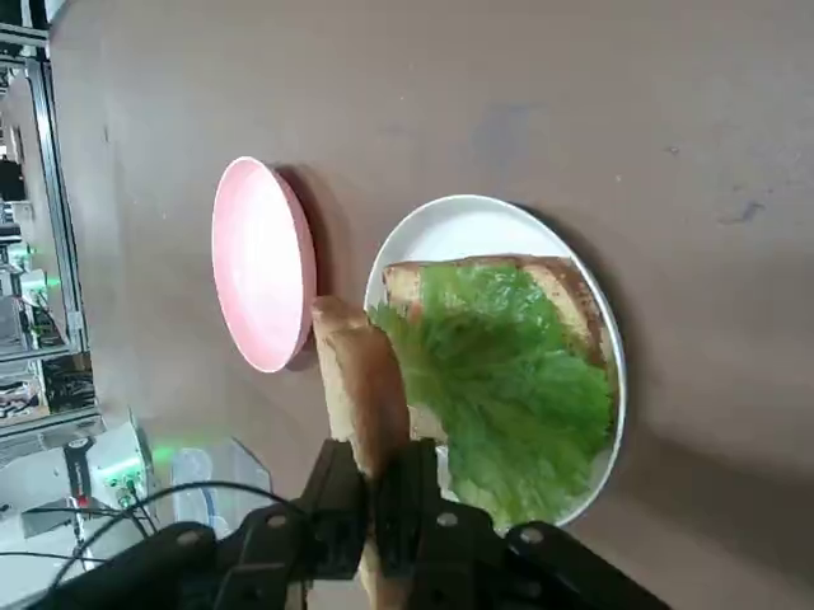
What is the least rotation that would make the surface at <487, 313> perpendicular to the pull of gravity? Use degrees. ~16 degrees
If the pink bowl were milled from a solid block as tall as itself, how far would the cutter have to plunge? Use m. ~0.022 metres
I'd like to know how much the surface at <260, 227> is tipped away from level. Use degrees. ~4 degrees
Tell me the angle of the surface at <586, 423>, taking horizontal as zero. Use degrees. ~29 degrees
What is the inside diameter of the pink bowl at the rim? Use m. ~0.194 metres
